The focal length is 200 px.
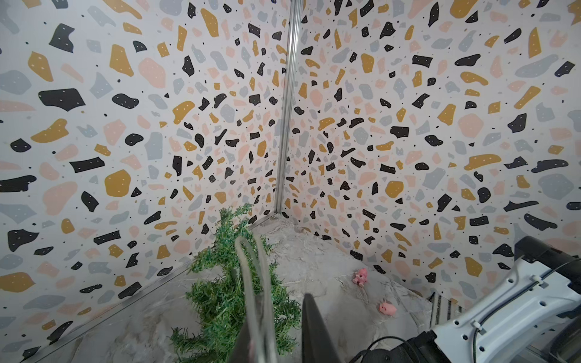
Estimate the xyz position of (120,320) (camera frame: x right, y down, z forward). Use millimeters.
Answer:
(-441, 327, 539)

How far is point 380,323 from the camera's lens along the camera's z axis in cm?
62.2

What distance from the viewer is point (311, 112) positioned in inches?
33.19

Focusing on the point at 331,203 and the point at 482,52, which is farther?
the point at 331,203

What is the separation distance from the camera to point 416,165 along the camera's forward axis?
2.236 ft

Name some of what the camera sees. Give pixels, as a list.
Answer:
- string light [251, 277]

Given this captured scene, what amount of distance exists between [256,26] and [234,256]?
0.691 metres

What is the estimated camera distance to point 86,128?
1.390ft

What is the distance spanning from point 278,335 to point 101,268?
0.574 meters

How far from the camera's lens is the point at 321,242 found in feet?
2.950

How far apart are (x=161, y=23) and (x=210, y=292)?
1.813ft

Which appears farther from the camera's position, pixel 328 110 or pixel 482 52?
pixel 328 110

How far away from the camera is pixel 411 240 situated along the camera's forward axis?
75.3 cm

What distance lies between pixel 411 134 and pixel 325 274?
1.779ft

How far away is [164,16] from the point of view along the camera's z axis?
1.526ft

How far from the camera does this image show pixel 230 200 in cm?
81.9

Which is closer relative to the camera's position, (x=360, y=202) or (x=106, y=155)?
(x=106, y=155)

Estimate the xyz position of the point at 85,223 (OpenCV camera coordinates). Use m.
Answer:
(-0.467, 0.074, 0.473)
